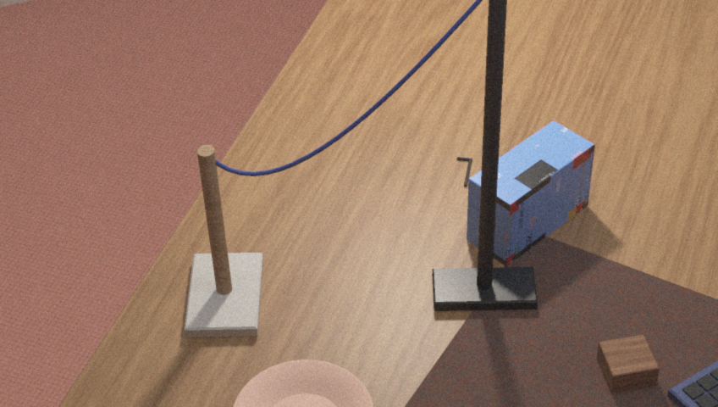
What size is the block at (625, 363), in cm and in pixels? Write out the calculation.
True size ≈ 5.6 cm
Endpoints: (600, 368), (655, 359)
Size in the image = √((655 - 600)² + (368 - 359)²) = 56 px
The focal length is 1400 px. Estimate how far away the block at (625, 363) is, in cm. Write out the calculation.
Distance = focal length × true size / size in the image = 1400 × 5.6 / 56 = 140.0 cm
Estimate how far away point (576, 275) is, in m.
1.58
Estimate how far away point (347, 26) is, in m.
1.94
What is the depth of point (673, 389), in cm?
143.7
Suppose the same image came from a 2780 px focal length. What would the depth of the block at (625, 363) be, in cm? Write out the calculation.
Distance = focal length × true size / size in the image = 2780 × 5.6 / 56 = 278.0 cm
